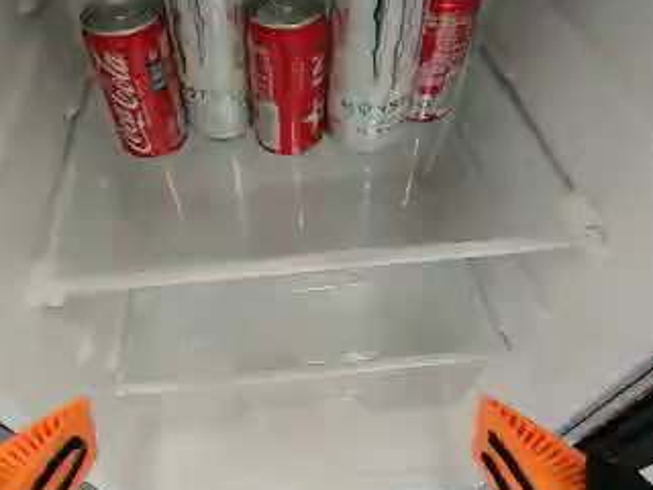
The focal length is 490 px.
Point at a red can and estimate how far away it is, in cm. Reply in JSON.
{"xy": [133, 78], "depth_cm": 34.2}
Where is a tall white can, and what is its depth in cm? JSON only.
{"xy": [203, 17], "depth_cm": 32.6}
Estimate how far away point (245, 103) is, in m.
0.392
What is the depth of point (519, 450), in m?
0.148
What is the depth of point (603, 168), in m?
0.327
